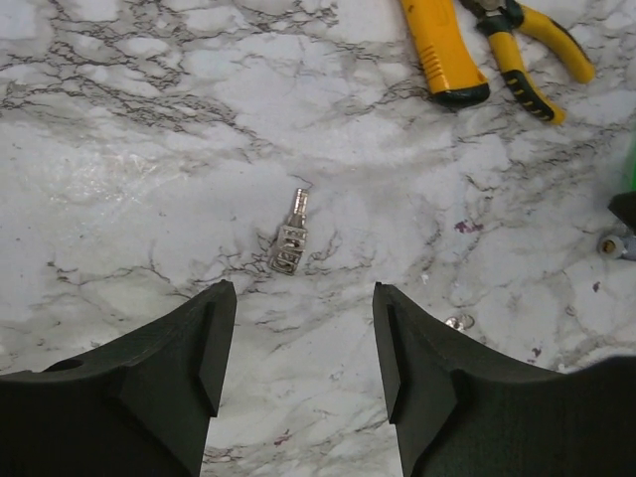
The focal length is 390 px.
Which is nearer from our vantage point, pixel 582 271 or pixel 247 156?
pixel 247 156

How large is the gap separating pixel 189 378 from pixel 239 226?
0.15 meters

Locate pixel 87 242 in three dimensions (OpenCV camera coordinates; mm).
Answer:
(-134, 0, 222)

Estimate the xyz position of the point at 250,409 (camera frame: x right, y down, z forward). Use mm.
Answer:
(-48, 113, 263)

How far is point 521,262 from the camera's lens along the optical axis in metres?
0.31

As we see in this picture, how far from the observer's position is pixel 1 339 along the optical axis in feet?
0.71

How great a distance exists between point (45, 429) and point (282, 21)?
0.24m

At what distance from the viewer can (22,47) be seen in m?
0.20

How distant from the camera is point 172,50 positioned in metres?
0.22

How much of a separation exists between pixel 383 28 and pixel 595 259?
0.26 m

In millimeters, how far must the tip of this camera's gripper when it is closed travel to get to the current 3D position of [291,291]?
112

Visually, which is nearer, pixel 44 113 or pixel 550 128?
pixel 44 113

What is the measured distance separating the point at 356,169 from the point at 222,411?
0.18 m

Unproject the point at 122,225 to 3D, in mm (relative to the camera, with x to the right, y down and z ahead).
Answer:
(-116, -11, 226)

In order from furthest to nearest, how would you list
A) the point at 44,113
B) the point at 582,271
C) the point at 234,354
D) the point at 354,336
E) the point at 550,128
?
1. the point at 582,271
2. the point at 550,128
3. the point at 354,336
4. the point at 234,354
5. the point at 44,113

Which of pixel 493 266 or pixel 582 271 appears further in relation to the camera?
pixel 582 271

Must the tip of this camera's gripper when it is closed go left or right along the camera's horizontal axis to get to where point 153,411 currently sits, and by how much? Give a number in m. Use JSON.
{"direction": "left", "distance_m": 0.029}

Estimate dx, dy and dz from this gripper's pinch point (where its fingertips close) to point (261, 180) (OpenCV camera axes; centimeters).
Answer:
(-3.1, -5.8, 9.6)

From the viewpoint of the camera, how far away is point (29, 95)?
8.07 inches

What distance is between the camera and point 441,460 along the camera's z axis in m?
0.08

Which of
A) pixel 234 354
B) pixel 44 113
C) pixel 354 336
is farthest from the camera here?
pixel 354 336

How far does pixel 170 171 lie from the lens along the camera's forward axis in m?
0.23

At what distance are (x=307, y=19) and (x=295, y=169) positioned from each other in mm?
92

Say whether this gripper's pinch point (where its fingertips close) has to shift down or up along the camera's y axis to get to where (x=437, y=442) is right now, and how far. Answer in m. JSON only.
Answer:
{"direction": "down", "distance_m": 0.021}

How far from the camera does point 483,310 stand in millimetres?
306

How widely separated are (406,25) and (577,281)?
25.2 centimetres

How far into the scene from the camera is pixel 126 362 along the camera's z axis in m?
0.07
